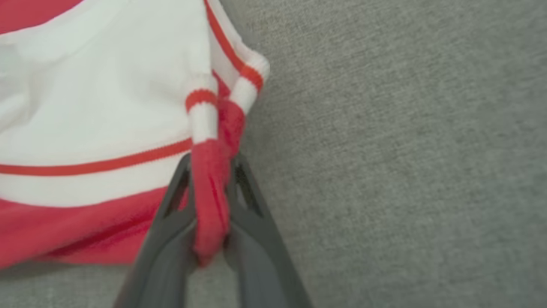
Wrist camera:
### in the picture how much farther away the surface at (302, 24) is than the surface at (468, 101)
2.4 centimeters

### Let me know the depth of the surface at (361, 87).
12.9 centimeters

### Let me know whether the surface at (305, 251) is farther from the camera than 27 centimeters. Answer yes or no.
no

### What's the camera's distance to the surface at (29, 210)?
14.0 centimeters

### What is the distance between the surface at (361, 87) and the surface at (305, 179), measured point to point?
3.6 centimeters

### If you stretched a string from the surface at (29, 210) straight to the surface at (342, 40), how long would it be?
14.1 centimeters

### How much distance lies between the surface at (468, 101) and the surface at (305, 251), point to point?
6.5 centimeters

